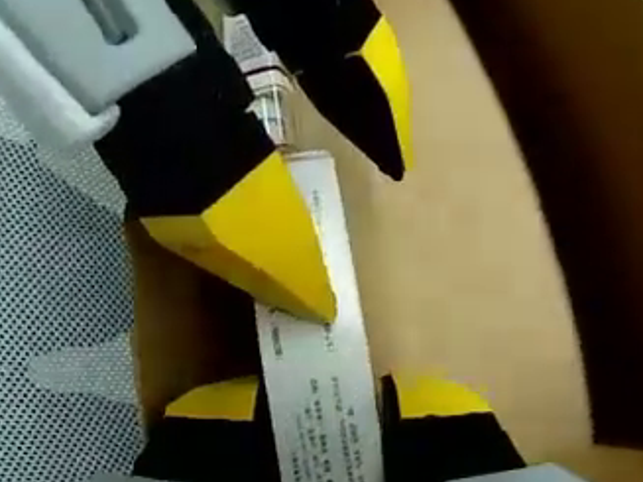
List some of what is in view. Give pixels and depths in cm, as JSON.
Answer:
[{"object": "white printed paper strip", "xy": [323, 420], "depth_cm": 9.8}]

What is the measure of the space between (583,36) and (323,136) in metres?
0.121

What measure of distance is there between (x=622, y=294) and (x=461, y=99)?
0.110 m

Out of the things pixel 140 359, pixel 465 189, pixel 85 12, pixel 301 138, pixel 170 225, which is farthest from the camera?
pixel 301 138

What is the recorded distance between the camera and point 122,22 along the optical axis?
0.052 m

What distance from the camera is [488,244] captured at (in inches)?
6.15

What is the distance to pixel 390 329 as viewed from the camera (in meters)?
0.159

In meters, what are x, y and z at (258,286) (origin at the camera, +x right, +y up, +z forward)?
(-0.012, -0.009, 0.082)

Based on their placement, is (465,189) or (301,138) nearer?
(465,189)

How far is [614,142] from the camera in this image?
114mm

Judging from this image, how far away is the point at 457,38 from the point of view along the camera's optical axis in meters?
0.181

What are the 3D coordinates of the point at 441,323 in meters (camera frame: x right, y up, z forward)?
(0.046, -0.033, 0.154)

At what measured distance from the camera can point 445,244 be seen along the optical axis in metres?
0.161

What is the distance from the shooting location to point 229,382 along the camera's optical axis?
0.107m

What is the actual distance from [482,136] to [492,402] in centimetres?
11.1

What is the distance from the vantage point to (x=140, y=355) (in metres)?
0.091

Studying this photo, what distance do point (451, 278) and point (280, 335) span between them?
81mm

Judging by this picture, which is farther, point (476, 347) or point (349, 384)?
point (476, 347)
